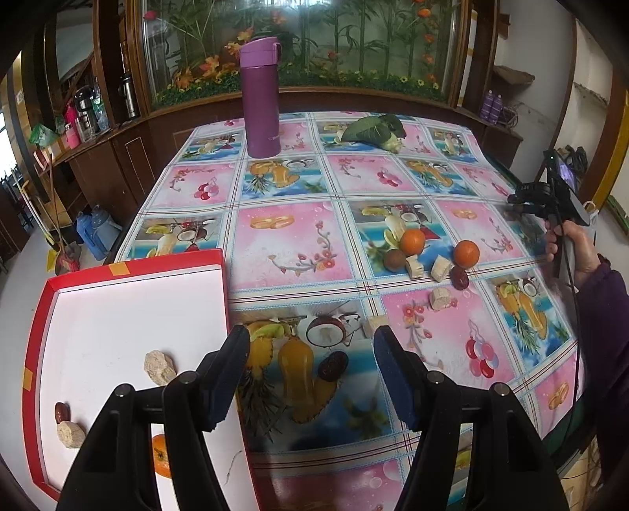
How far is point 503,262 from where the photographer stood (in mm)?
261

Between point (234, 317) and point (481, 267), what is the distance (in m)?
0.29

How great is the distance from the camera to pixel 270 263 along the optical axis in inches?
9.94

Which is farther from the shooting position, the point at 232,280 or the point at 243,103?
the point at 243,103

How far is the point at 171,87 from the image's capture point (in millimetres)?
886

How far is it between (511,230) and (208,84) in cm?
139.4

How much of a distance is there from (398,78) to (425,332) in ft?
4.78

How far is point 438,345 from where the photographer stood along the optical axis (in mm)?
194

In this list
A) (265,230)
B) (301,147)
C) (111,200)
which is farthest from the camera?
(111,200)

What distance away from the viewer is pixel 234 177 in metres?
0.36

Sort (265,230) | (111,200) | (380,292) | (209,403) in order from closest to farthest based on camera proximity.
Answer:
(209,403)
(380,292)
(265,230)
(111,200)

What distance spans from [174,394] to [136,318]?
0.596 feet

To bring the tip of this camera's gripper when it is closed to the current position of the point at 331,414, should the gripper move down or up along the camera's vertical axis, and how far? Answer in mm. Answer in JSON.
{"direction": "down", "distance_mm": 78}

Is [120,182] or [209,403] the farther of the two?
[120,182]

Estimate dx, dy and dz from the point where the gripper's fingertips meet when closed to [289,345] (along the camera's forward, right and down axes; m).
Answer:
(0.066, -0.019, 0.032)

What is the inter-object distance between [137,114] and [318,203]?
145.5cm

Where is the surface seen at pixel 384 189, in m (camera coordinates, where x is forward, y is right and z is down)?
(0.347, 0.111, -0.118)

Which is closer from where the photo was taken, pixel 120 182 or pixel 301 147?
pixel 301 147

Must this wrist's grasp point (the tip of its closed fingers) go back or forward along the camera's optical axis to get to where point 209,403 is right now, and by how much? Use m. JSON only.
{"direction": "back", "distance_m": 0.065}

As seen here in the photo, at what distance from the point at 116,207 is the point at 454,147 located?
1763 mm

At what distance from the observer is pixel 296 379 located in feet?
0.58

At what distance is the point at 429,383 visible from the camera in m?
0.07

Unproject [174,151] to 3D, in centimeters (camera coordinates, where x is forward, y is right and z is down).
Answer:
(113.1, -79.8, -66.6)

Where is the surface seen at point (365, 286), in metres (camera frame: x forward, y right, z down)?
(0.236, 0.053, 0.020)

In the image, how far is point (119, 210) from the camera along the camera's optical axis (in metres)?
1.18

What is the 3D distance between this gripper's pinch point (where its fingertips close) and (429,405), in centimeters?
7.8

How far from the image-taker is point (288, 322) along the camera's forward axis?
0.689 ft
